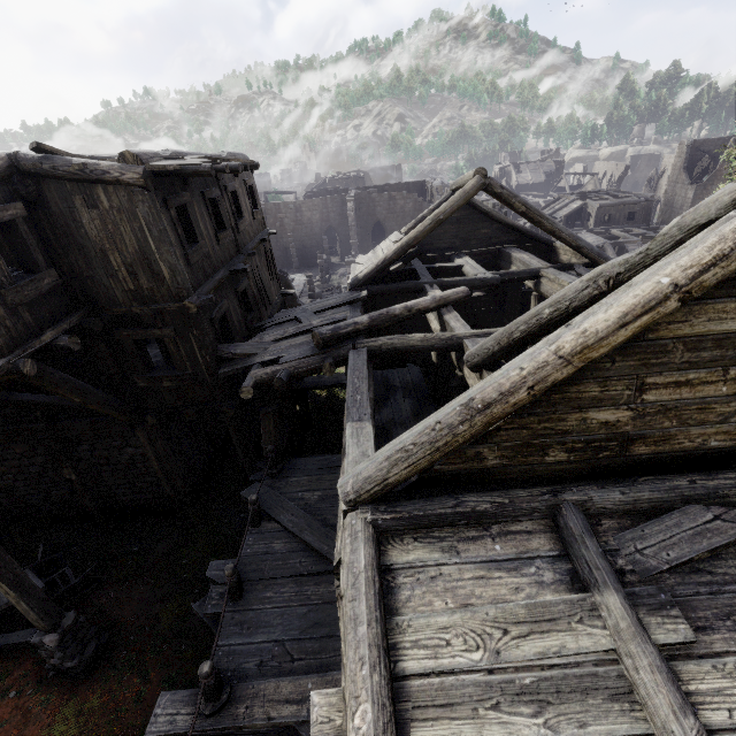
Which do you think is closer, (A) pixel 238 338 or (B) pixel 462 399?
(B) pixel 462 399

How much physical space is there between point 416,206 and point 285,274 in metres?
22.4

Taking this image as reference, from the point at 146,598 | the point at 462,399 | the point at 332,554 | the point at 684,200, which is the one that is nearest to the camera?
the point at 462,399

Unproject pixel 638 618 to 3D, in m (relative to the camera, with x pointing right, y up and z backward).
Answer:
(2.29, -2.11, -3.11)

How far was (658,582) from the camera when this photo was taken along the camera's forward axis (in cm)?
336

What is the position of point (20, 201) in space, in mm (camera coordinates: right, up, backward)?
(-6536, 3122, -6914)

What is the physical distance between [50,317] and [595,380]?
9308 millimetres

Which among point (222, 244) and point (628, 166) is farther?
point (628, 166)

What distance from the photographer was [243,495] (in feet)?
28.4

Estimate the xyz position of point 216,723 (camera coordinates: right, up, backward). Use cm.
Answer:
(-204, -480, -496)

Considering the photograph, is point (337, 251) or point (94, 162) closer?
point (94, 162)

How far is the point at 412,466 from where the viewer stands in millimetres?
3818

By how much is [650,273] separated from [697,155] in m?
56.3

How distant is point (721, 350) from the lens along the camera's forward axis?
3.45m

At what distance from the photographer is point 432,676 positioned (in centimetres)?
299

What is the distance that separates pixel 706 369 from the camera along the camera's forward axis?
354cm

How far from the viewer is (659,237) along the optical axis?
3920 millimetres

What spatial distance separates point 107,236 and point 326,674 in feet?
29.1

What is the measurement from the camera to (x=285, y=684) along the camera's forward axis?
522 centimetres

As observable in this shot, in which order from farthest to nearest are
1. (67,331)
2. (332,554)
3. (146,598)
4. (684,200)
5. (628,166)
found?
(628,166) → (684,200) → (146,598) → (67,331) → (332,554)

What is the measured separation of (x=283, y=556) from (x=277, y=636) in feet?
4.68

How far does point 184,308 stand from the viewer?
27.0 ft

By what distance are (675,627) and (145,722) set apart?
329 inches
